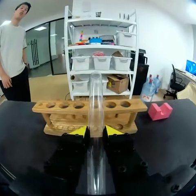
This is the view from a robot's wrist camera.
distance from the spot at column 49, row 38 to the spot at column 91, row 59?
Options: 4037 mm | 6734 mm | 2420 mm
2420 mm
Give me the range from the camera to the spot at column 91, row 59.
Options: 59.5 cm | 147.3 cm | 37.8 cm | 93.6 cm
147.3 cm
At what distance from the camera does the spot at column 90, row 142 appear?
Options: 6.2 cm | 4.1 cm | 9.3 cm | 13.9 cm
9.3 cm
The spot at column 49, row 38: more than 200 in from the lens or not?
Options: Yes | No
No
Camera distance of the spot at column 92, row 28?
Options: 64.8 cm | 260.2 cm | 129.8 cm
129.8 cm
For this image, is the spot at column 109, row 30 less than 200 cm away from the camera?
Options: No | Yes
Yes
